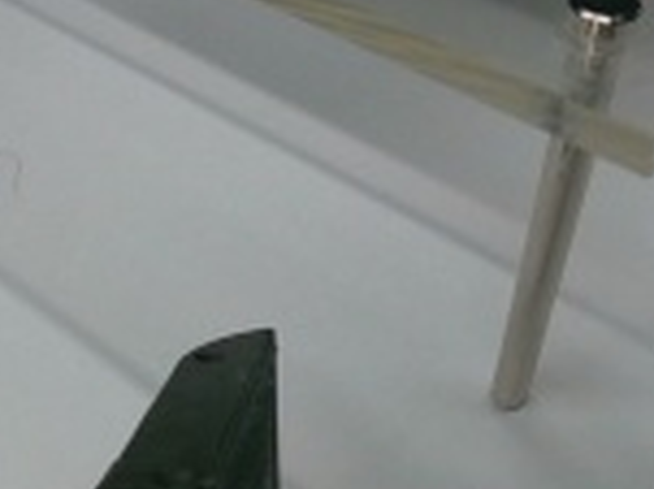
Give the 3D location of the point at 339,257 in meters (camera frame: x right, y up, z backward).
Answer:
(0.003, -0.003, -0.173)

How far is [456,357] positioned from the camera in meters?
0.155

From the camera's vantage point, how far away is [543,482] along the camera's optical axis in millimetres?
138

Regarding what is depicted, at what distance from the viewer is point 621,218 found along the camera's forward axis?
16.7 cm

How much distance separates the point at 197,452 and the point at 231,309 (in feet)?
0.313

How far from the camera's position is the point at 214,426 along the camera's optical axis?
7.8cm

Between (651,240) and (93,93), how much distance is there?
0.122 metres

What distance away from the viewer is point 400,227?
0.175m

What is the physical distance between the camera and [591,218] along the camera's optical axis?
169 mm

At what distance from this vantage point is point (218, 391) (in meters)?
0.084

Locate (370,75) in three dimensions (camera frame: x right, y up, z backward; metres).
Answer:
(0.010, 0.035, -0.202)

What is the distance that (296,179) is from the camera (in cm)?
18.7

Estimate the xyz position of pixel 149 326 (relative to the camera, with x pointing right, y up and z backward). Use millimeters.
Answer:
(-31, -15, -170)

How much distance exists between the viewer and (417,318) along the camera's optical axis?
0.161m

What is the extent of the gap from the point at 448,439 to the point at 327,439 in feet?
0.064

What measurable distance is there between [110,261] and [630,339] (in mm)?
96
